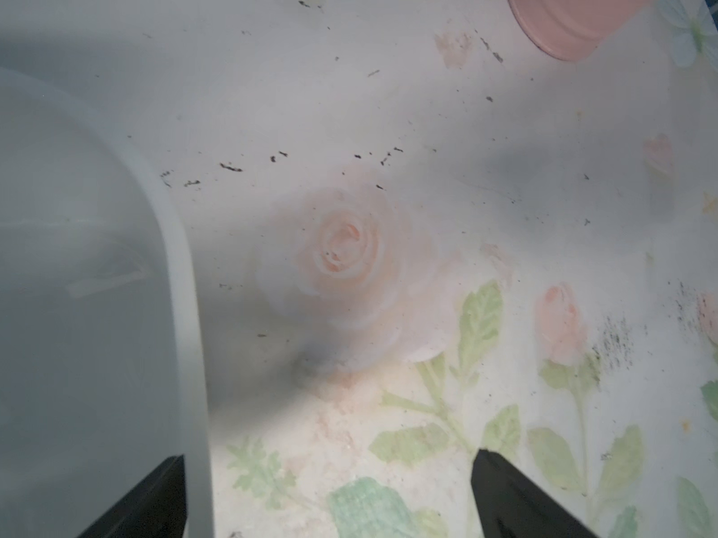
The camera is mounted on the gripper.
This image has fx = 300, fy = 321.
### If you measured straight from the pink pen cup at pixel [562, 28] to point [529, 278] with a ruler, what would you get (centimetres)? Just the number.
15.8

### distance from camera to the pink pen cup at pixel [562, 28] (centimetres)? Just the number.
22.3

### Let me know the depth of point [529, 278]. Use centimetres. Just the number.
20.3

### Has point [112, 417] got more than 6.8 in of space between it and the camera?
No.

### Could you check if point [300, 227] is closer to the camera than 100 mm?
No.

